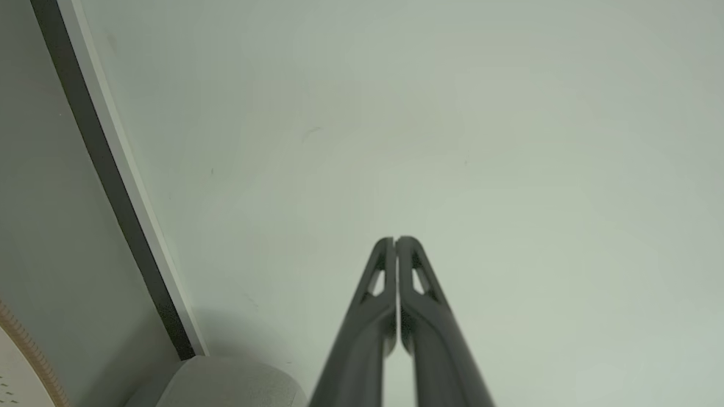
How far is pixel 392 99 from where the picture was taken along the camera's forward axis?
0.542m

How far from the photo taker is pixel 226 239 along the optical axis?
0.691m

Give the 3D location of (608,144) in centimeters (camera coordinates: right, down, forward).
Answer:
(38.7, -9.4, 53.9)

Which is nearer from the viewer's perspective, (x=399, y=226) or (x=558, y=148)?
(x=558, y=148)

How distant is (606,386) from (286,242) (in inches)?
32.19

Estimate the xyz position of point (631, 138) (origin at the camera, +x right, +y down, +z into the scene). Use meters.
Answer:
(0.421, -0.103, 0.530)

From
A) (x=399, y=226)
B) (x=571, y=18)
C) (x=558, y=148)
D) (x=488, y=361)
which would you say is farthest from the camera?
(x=488, y=361)

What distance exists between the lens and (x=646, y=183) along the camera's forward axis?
1.834 feet

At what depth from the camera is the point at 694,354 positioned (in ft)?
2.321

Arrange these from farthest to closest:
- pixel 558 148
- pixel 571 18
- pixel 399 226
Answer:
1. pixel 399 226
2. pixel 558 148
3. pixel 571 18

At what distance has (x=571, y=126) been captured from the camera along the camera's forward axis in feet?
1.754

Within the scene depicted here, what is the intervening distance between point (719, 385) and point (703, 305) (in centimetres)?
28.7

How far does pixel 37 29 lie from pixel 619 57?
827mm

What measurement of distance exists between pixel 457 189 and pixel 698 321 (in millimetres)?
605

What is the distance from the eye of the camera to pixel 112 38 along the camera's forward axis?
538 mm

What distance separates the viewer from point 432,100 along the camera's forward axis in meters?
0.537

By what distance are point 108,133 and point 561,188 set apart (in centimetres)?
74.2

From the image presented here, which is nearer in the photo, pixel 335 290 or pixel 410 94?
pixel 410 94

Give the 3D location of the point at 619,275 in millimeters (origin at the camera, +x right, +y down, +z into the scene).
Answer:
(495, 138, 646)

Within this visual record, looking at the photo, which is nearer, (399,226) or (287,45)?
(287,45)

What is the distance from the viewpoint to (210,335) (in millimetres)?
827

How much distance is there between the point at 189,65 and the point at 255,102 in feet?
0.341

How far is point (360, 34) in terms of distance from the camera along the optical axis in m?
0.505
